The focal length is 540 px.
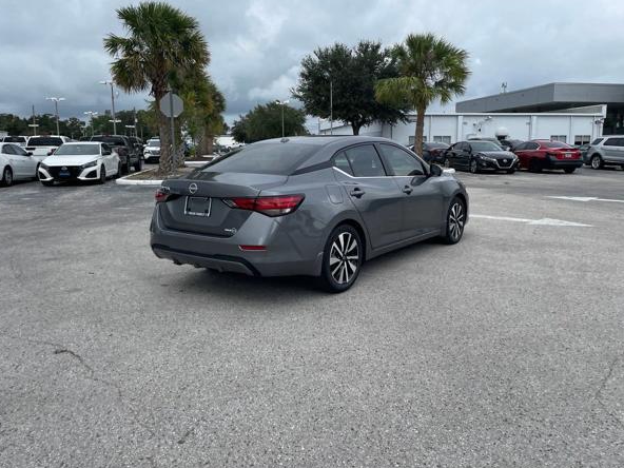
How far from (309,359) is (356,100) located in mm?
39855

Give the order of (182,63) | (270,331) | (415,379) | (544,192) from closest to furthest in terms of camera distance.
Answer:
(415,379)
(270,331)
(544,192)
(182,63)

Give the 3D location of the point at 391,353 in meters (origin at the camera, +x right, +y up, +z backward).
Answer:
(0.56, -0.85, -3.83)

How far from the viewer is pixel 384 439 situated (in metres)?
2.77

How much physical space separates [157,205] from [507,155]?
835 inches

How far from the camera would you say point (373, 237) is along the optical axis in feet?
18.5

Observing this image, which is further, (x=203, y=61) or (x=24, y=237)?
(x=203, y=61)

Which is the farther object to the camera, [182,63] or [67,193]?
[182,63]

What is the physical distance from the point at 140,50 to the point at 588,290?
59.7 feet

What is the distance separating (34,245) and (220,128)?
4201 centimetres

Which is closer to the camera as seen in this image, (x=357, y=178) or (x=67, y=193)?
(x=357, y=178)

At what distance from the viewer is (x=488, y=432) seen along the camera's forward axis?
2.84 metres

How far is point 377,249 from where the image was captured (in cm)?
576

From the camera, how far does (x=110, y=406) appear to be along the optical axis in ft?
10.2

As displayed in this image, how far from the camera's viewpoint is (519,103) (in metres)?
64.6

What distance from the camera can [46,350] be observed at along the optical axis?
3918 millimetres

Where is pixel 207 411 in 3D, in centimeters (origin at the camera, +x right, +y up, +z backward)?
(-59, -100, -306)

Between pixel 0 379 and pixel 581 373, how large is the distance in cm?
373

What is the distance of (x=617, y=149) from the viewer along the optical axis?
27.2 m

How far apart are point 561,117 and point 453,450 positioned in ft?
172

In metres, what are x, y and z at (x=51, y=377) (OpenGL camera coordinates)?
(-1.67, -0.92, -3.48)

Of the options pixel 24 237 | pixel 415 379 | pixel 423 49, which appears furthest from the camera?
pixel 423 49

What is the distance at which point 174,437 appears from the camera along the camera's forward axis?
2.79 meters
